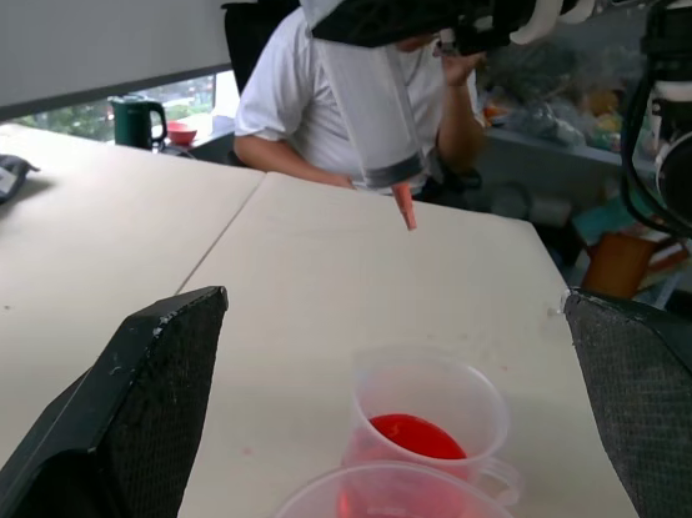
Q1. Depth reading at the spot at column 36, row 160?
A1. ~59.4 cm.

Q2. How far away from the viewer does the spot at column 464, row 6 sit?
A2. ~20.2 cm.

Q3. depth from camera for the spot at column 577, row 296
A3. ~9.4 cm.

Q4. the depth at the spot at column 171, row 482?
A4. ~7.1 cm.

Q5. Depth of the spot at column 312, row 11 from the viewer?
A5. ~20.3 cm.

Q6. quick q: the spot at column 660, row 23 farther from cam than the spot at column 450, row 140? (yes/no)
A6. No.

